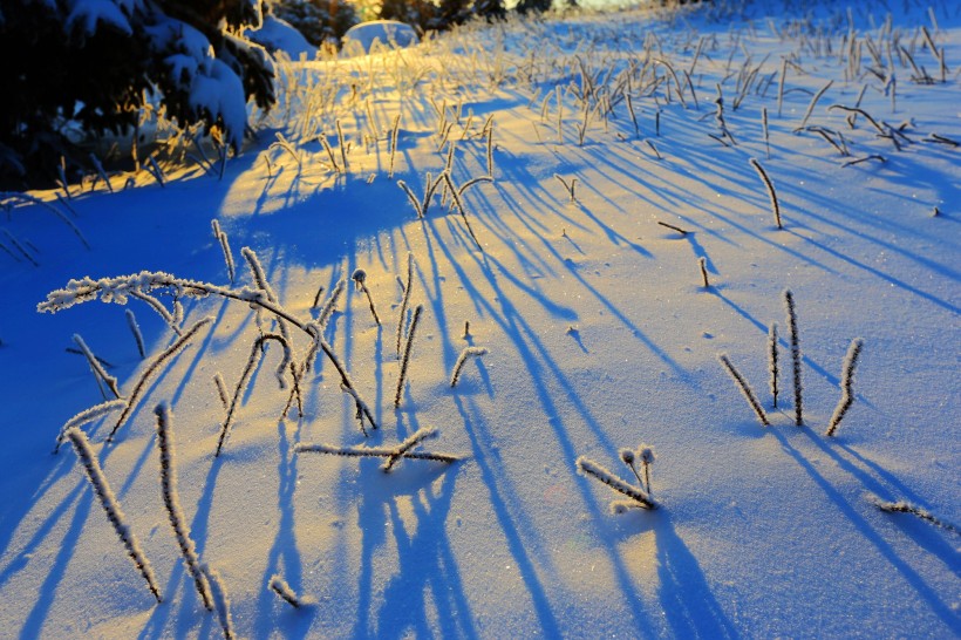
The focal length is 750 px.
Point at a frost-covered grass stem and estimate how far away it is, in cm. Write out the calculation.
Location: (175, 504)
Edge pixels: (156, 408), (208, 610)
Size in the image = √((208 - 156)² + (610 - 408)²) = 209 px
Physical size ≈ 21.1 cm
Depth = focal length · physical size / size in the image = 750 · 21.1 / 209 = 75.7 cm
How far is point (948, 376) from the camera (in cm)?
105.0
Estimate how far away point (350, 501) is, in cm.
92.7
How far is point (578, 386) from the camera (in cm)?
112.1
